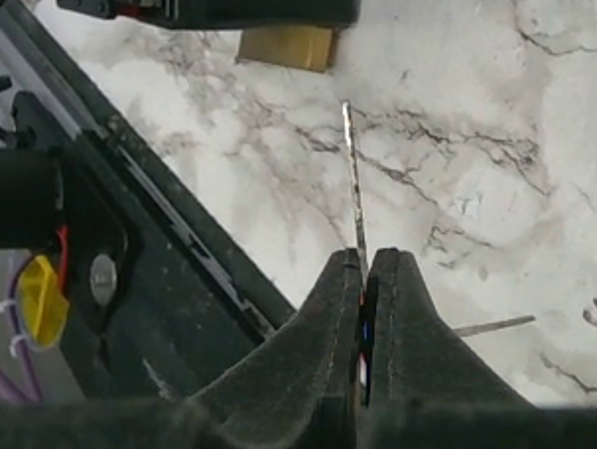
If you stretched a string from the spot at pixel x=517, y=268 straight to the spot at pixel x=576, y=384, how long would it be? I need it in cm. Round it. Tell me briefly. 4 centimetres or so.
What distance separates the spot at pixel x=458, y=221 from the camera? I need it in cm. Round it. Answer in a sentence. It's about 27 centimetres away.
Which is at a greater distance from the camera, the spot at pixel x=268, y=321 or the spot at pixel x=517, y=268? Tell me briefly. the spot at pixel x=268, y=321
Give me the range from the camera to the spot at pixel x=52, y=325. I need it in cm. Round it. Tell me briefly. 52 centimetres from the camera.
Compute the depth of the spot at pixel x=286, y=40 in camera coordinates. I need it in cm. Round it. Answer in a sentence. It's 33 centimetres away.
